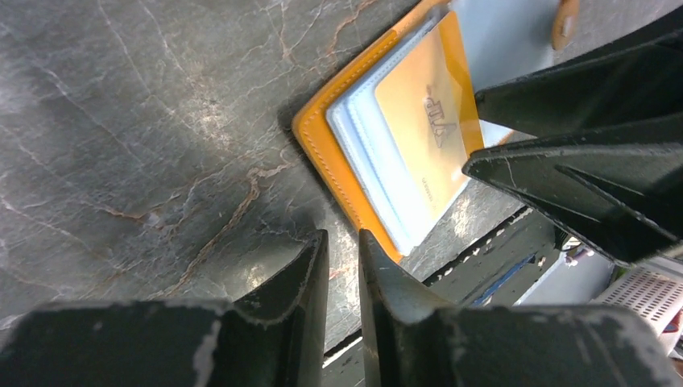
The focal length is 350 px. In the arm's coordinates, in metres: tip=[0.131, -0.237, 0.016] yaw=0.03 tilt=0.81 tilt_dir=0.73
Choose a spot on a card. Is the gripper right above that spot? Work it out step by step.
Card: pixel (427, 121)
Spot straight below the gripper: (330, 230)
Error right in the picture ≈ 0.043 m
Error up in the picture ≈ 0.045 m
Picture right, in the arm's axes = (cos(yaw), sin(yaw)) = (cos(0.03), sin(0.03)) = (1.000, 0.030)
Picture up, in the arm's axes = (-sin(yaw), cos(yaw)) = (-0.030, 1.000)
Move = error right * picture right + error up * picture up = 0.043 * (1.000, 0.030) + 0.045 * (-0.030, 1.000) = (0.042, 0.046) m
Target = tip + move = (0.131, -0.237) + (0.042, 0.046) = (0.173, -0.191) m
Length of the move = sqrt(0.042^2 + 0.046^2) = 0.062 m
Lined up (within 0.02 m)? 0.062 >= 0.02, so no
